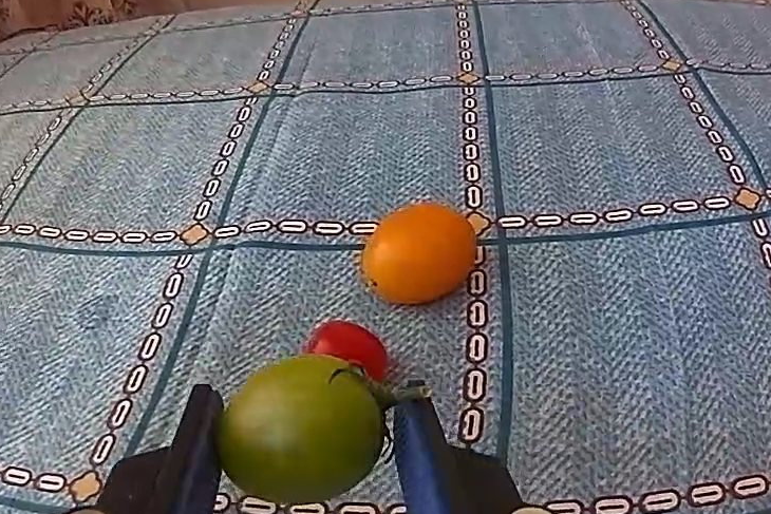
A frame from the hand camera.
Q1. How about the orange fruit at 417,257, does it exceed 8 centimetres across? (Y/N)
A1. N

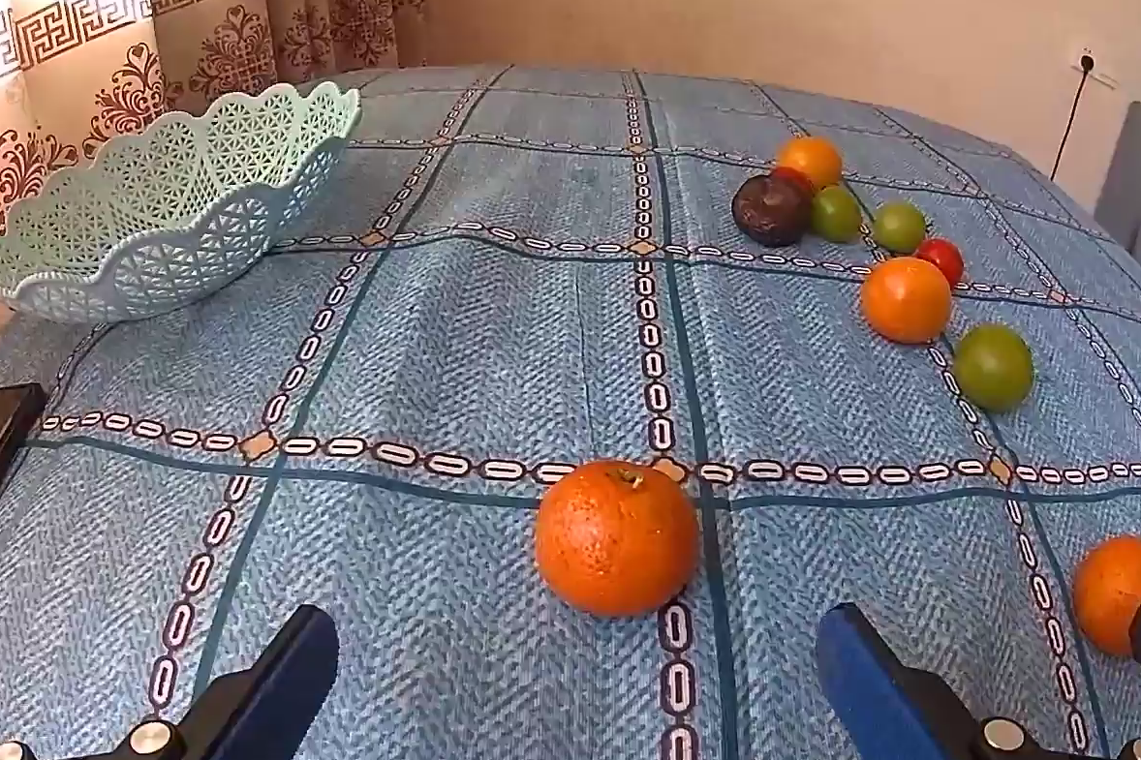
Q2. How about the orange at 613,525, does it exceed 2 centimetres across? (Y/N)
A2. Y

